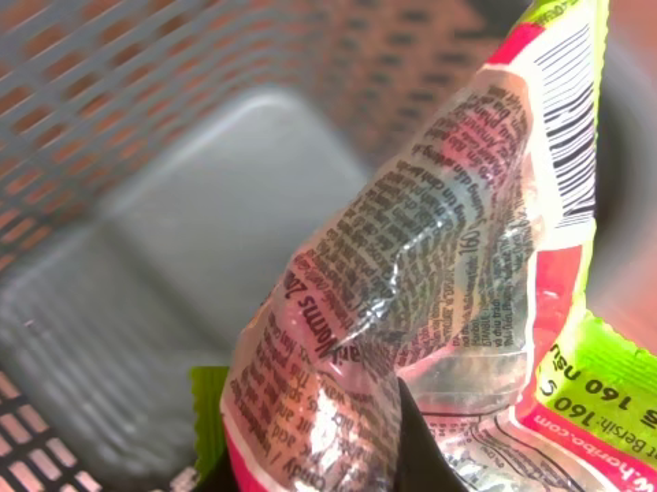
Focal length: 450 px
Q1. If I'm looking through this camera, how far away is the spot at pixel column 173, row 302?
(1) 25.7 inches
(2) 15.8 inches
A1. 2

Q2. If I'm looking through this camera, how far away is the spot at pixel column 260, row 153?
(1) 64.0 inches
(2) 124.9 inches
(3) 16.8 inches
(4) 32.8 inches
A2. 3

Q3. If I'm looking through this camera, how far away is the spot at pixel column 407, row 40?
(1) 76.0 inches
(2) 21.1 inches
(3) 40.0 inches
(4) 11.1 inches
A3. 4

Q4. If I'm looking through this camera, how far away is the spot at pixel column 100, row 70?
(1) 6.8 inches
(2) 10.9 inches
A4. 2

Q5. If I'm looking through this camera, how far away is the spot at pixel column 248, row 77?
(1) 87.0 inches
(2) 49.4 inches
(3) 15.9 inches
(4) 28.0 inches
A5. 3

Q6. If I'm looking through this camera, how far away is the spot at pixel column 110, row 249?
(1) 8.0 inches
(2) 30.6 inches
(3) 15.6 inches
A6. 3

